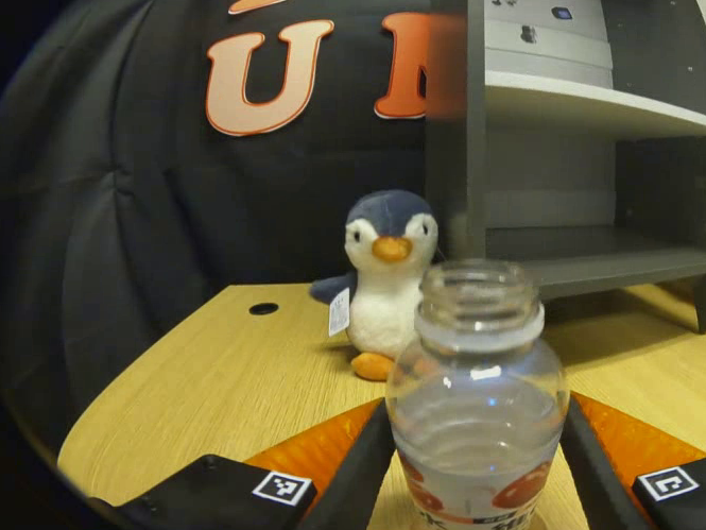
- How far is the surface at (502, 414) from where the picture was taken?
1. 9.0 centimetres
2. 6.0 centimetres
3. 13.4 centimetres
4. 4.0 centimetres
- 1.
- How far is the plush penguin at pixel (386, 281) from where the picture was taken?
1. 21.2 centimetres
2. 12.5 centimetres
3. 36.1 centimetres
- 3.
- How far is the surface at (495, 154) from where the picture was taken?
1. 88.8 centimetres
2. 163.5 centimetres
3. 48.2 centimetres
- 3.
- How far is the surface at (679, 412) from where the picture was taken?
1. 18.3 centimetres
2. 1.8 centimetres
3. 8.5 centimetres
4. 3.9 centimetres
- 1.
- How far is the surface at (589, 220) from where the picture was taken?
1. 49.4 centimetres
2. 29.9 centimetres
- 1.
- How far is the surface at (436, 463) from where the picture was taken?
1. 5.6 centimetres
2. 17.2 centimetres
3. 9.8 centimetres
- 3.
